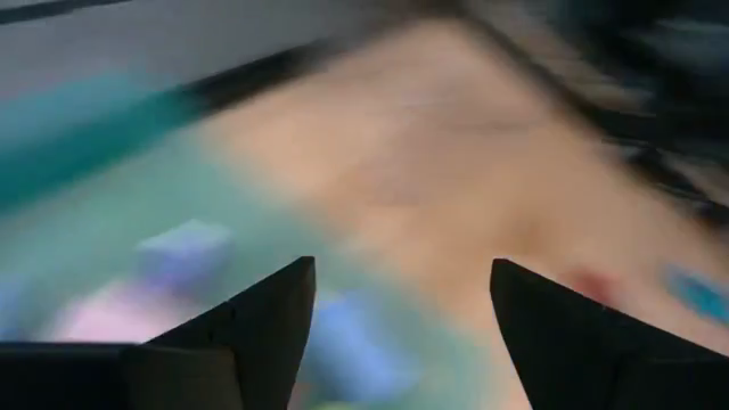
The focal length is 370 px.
[request] Give me the in-plane correction for aiming the gripper at the blue block near (x=366, y=371).
[reply] 0.4 in left and 3.3 in down
[request] Give the along-axis distance from the fingertip plane to the blue block near (x=366, y=371).
[reply] about 1.9 in
